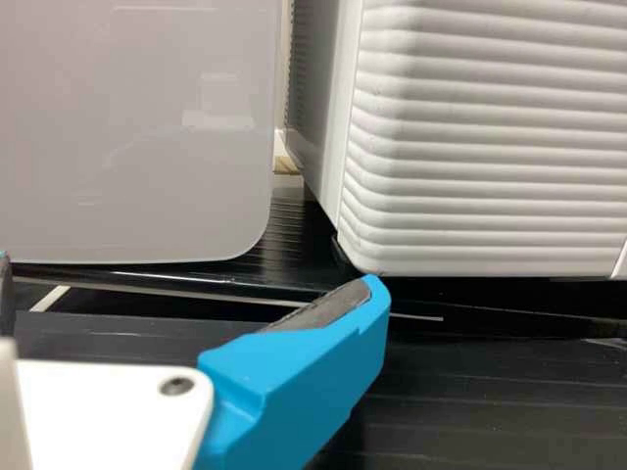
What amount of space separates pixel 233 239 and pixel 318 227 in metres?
0.122

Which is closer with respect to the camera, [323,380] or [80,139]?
[323,380]

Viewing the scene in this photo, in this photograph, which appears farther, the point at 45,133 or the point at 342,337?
the point at 45,133

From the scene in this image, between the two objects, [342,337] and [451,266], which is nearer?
[342,337]

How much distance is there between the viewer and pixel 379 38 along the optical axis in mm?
199

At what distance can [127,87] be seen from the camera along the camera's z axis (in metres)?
0.228

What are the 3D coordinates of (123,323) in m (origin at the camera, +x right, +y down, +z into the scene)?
(-0.111, 0.052, 0.260)

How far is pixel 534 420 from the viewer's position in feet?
0.715

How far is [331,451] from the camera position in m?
0.188

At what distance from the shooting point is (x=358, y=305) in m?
0.117

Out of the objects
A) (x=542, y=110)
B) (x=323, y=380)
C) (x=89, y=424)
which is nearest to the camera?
(x=89, y=424)

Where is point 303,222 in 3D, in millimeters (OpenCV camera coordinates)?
(-9, -10, 388)

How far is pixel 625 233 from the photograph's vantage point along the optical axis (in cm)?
24.5

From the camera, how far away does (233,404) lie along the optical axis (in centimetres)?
7.8

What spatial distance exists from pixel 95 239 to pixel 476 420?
23.1 centimetres

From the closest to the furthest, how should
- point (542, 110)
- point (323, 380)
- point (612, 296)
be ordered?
point (323, 380), point (542, 110), point (612, 296)

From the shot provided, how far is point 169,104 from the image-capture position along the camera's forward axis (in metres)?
0.233

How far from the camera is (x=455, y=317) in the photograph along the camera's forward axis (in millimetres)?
286

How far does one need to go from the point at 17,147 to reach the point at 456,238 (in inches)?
9.38

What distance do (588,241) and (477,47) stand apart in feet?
0.417

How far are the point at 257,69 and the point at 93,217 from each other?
12.7 cm

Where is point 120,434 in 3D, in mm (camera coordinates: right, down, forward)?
(-27, 27, 61)

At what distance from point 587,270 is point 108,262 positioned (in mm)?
283
